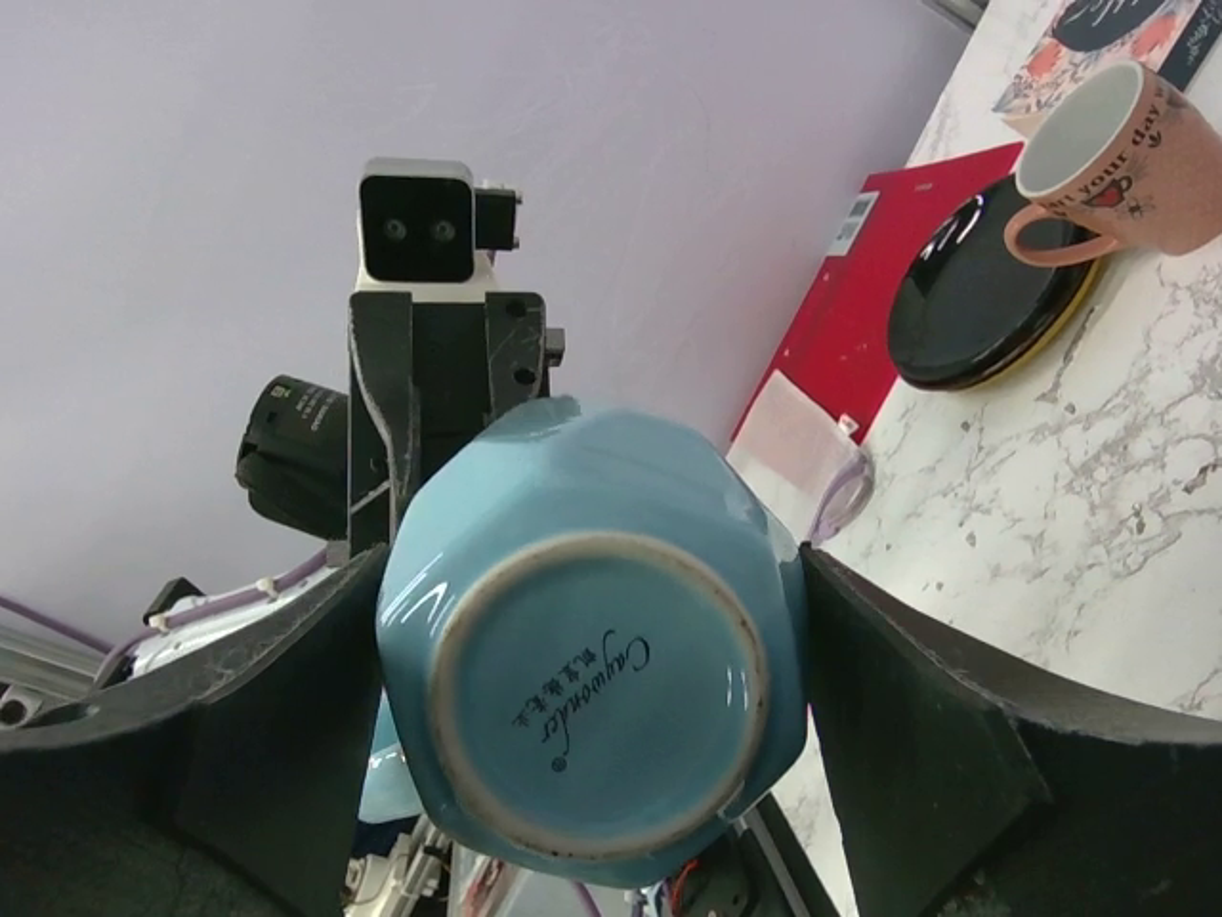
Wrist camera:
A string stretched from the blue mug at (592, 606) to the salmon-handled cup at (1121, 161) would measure 367 mm.
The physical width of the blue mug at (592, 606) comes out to 64 mm.
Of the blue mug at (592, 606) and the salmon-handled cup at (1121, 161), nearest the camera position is the blue mug.
